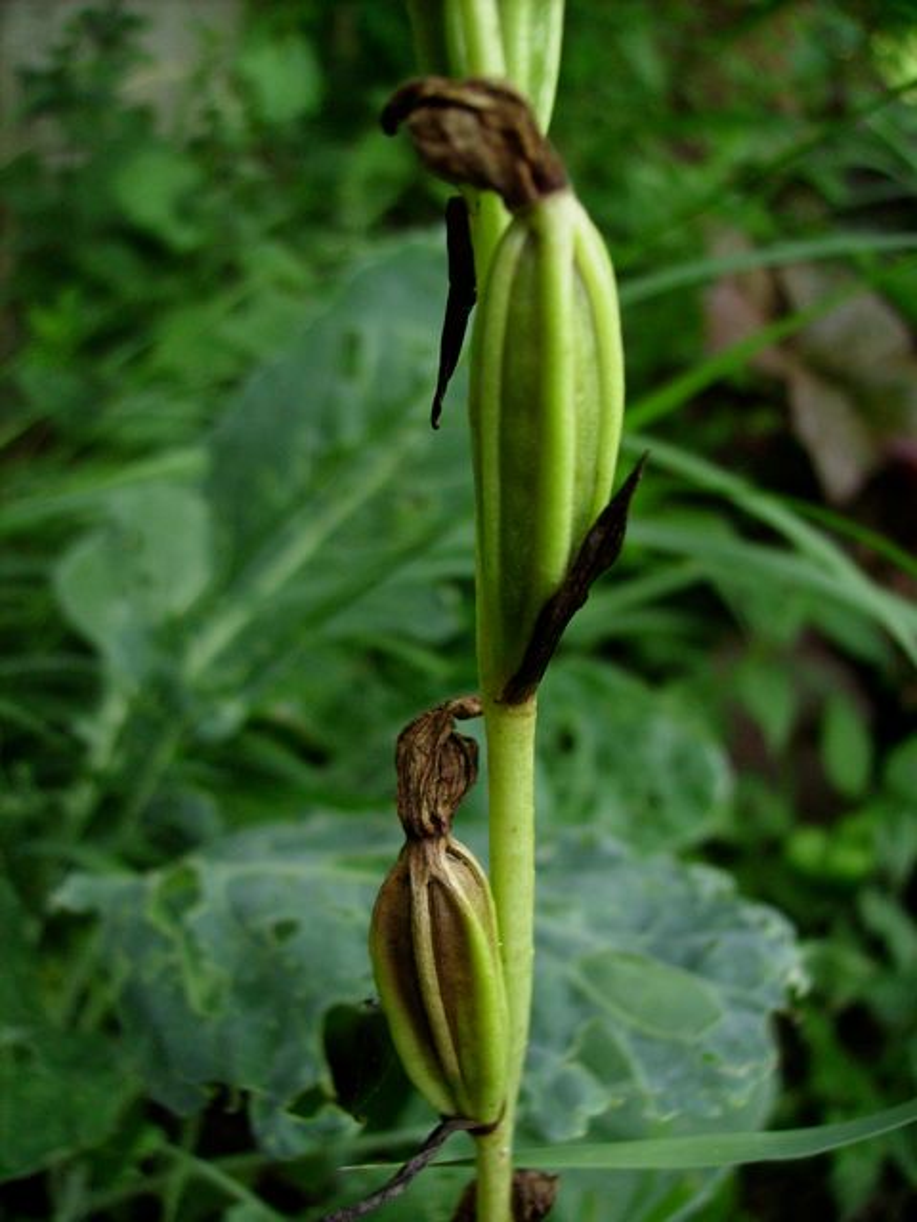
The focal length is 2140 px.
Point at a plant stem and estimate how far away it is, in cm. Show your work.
Location: (509, 923)
Opposite edges: (501, 1221), (516, 705)
Apparent span = sqrt((516 - 501)^2 + (1221 - 705)^2) = 516 px
Physical span: about 2.9 cm
Distance from the camera = focal length * physical span / apparent span = 2140 * 2.9 / 516 = 12.0 cm
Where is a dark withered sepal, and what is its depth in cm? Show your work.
Location: (574, 589)
Opposite edges: (509, 703), (646, 455)
Apparent span = sqrt((646 - 509)^2 + (703 - 455)^2) = 283 px
Physical span: about 1.5 cm
Distance from the camera = focal length * physical span / apparent span = 2140 * 1.5 / 283 = 11.3 cm
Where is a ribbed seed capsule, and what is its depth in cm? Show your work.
Location: (526, 358)
Opposite edges: (497, 83), (526, 690)
Apparent span = sqrt((526 - 497)^2 + (690 - 83)^2) = 608 px
Physical span: about 3.0 cm
Distance from the camera = focal length * physical span / apparent span = 2140 * 3.0 / 608 = 10.6 cm
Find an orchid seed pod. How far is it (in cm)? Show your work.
Location: (442, 934)
Opposite edges: (423, 716), (457, 1114)
Apparent span = sqrt((457 - 423)^2 + (1114 - 716)^2) = 399 px
Physical span: about 2.2 cm
Distance from the camera = focal length * physical span / apparent span = 2140 * 2.2 / 399 = 11.8 cm
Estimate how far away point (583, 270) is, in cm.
10.6
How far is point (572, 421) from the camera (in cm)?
10.8
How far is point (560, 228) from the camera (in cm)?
10.5
